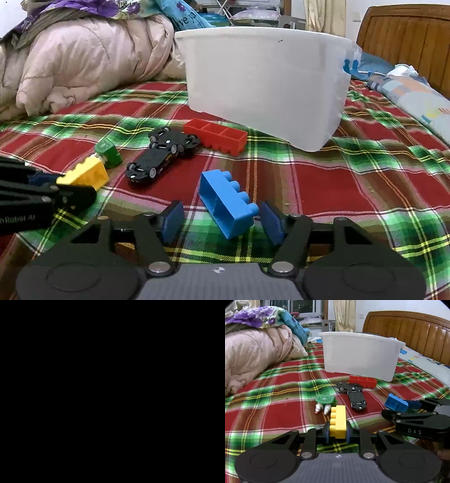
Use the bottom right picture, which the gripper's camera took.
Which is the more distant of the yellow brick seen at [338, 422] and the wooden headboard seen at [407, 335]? The wooden headboard.
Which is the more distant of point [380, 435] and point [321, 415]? Point [321, 415].
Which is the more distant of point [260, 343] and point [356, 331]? Point [356, 331].
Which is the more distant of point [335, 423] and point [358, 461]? Point [335, 423].
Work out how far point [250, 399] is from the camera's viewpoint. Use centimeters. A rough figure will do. 21 cm.
